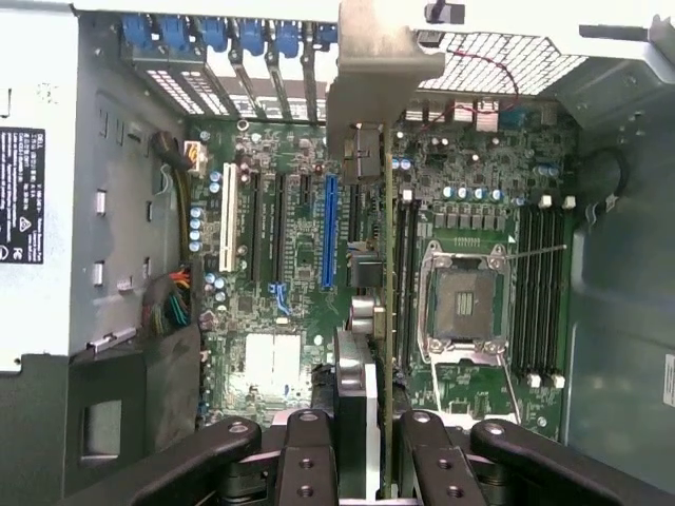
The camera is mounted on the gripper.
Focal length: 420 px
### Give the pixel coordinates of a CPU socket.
464,295

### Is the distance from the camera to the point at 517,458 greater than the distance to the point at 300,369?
no

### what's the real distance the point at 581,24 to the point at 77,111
approx. 0.256 meters

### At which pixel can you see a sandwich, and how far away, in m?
not in frame

